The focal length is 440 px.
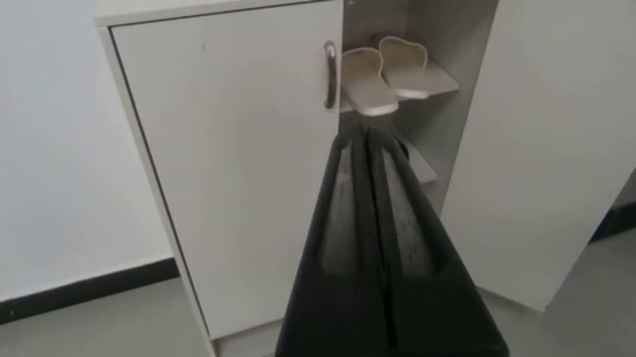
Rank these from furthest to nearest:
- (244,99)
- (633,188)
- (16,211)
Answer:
(633,188)
(16,211)
(244,99)

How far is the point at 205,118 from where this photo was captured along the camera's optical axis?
0.50 m

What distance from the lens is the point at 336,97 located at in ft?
1.77

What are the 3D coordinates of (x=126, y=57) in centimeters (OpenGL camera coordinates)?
(-18.4, 11.7, -42.1)

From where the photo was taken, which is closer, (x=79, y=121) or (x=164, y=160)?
(x=164, y=160)

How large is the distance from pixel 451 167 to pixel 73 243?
76.5 centimetres

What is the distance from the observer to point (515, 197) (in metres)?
0.72

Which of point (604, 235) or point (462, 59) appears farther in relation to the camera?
point (604, 235)

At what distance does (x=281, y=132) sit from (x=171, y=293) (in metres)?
0.65

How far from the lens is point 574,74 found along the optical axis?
1.832 feet

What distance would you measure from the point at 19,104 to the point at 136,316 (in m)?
0.53

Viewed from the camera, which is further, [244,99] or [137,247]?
[137,247]

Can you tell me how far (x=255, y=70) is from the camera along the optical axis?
480 mm

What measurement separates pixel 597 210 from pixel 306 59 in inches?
19.98

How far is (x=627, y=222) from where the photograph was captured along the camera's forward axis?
1.18 meters

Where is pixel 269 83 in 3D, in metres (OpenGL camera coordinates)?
(-0.056, 0.108, -0.497)

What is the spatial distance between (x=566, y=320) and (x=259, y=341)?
2.328 ft

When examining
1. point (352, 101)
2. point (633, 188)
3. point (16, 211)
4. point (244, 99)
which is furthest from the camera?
point (633, 188)

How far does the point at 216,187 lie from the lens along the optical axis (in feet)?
1.87

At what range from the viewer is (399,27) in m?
0.82

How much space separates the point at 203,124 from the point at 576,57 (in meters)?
0.47

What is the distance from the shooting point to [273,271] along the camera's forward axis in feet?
2.44

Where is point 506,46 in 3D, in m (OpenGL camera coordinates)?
(0.255, 0.179, -0.579)
